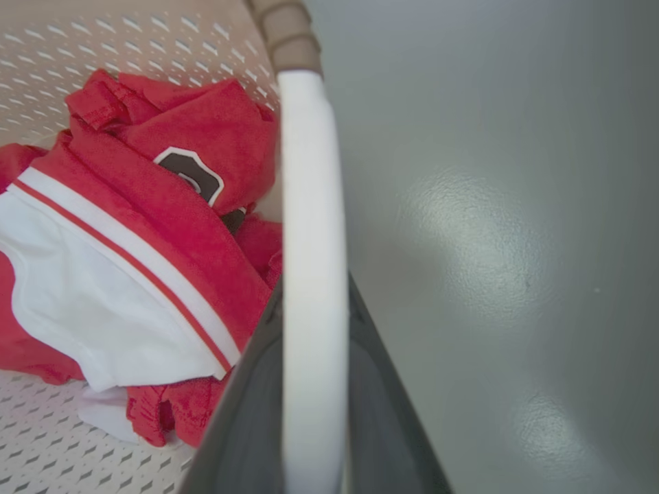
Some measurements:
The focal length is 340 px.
### What's the depth of the point at (31, 267) in this frame? (in cm) Just the number.
15.8

### What's the depth of the point at (111, 285) in this frame? (in cm) Just the number.
14.9

### What's the distance between the point at (22, 308) and the point at (637, 148)? (in cm) Just the number.
35.2

### What is the distance between the camera and the point at (22, 308)? (in cm) Just the number.
16.0

### Depth check: which is nearer the camera, the point at (637, 148) or the point at (197, 261)?
point at (197, 261)

### What distance is there between the point at (31, 267) and the point at (241, 312)? (in cm) Just the number.
11.2

### From the point at (111, 285), how far is the point at (197, 261)? (in cm) Just the number.
4.1

### Can you tell how far the point at (125, 184) is from the camera? (in cm) Just the number.
15.8

